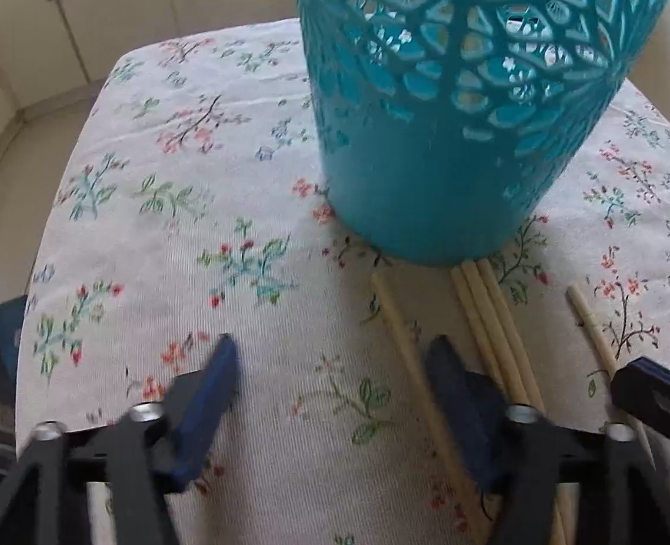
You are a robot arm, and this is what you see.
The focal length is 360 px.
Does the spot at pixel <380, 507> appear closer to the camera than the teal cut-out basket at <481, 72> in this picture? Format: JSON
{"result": false}

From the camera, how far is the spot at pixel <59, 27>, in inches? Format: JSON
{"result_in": 25.7}

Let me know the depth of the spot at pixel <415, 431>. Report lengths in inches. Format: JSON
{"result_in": 4.4}

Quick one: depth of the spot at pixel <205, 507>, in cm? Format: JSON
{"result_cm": 9.6}

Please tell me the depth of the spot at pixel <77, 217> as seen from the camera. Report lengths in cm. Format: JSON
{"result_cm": 15.2}

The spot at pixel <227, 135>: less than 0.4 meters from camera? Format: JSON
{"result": true}

